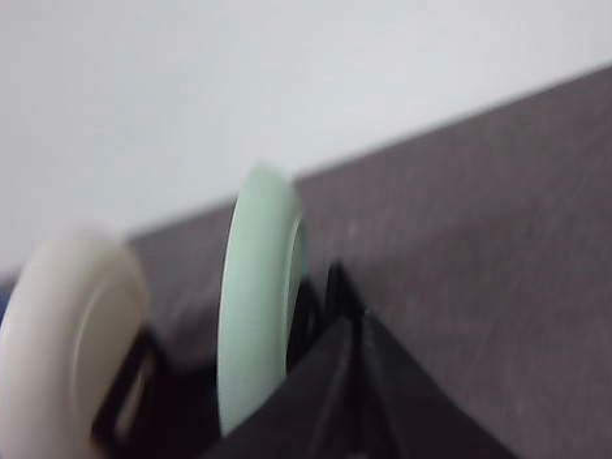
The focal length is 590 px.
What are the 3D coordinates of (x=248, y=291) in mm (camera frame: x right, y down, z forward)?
(-31, 33, 321)

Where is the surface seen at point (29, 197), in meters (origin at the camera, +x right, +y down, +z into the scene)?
(-0.393, -0.047, 0.880)

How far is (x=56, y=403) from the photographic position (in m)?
0.382

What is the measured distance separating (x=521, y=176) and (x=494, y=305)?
18.4 centimetres

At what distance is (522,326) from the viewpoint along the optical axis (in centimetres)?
42.4

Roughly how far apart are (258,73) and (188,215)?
0.783ft

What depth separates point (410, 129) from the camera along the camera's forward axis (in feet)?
2.501

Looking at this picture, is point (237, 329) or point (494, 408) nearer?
point (237, 329)

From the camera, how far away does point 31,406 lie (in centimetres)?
37.0

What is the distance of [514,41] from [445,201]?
0.782 feet

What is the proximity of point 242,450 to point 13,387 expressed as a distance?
334 millimetres

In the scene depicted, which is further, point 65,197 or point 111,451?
point 65,197

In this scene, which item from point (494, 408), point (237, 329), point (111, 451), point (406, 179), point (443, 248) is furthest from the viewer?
point (406, 179)

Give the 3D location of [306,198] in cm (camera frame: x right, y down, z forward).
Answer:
(0.1, -3.9, 74.3)

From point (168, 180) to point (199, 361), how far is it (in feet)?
1.148

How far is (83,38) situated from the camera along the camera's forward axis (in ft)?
2.403

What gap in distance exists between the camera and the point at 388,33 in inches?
27.27

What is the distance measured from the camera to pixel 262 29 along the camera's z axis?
27.74 inches

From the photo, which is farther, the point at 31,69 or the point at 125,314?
the point at 31,69

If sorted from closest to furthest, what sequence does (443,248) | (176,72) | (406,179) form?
1. (443,248)
2. (406,179)
3. (176,72)

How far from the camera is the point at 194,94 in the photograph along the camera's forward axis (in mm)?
763

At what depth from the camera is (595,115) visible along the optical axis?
61.3 centimetres

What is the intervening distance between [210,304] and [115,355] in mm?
189
